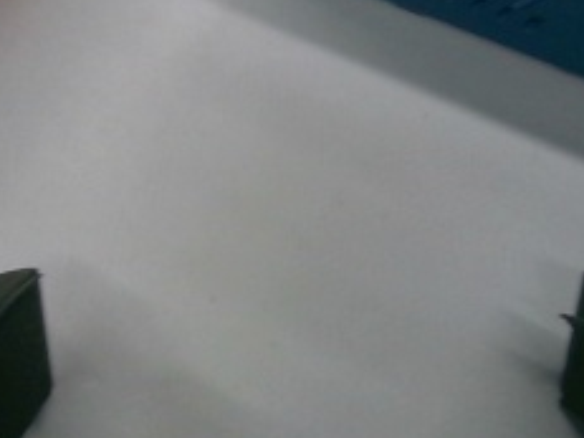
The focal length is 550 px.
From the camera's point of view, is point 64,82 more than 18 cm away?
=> No
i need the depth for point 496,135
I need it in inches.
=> 5.0 in
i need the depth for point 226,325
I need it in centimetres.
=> 10.3 cm
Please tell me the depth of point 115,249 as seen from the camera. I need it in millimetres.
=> 109 mm
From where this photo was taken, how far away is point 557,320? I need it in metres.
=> 0.108 m
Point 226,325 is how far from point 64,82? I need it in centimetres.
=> 7.2 cm
